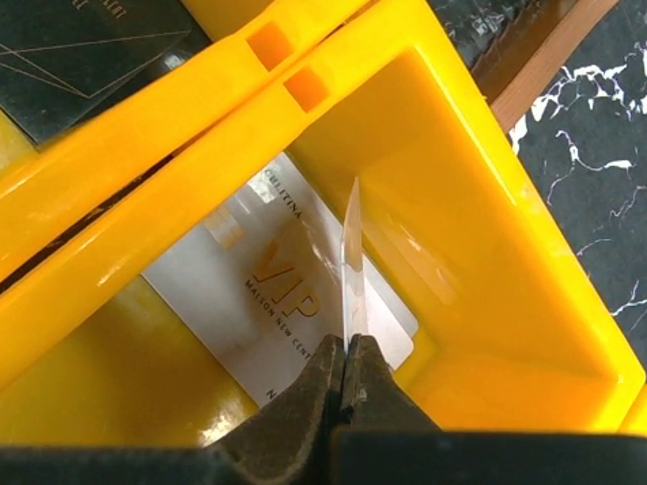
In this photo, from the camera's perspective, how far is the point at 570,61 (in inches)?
9.81

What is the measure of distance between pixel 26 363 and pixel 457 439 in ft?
0.243

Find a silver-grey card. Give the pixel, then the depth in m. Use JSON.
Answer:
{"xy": [263, 292], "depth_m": 0.181}

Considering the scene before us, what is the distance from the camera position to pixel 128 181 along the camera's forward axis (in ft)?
0.312

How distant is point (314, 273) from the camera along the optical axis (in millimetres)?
188

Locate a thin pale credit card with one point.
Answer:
(354, 272)

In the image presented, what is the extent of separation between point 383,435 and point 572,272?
11.9 centimetres

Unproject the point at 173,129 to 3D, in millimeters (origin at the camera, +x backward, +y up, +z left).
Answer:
(-99, 18, 24)

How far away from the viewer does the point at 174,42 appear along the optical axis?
17.1 centimetres

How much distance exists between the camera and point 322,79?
111mm

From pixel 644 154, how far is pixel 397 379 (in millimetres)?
171

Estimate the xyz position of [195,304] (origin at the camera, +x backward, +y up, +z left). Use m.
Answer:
(-0.172, -0.018, 0.036)

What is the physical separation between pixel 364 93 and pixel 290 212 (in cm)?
5.7

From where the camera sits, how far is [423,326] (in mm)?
206

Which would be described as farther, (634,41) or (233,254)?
(634,41)

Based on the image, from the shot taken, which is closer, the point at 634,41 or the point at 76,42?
the point at 76,42

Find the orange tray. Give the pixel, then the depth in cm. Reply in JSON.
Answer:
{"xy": [453, 177], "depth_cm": 13.6}

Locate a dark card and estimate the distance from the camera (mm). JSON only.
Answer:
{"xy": [59, 27], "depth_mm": 159}

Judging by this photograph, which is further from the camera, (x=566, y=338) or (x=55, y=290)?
(x=566, y=338)

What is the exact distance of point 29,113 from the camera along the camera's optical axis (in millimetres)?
156

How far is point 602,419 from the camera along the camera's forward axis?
0.142m
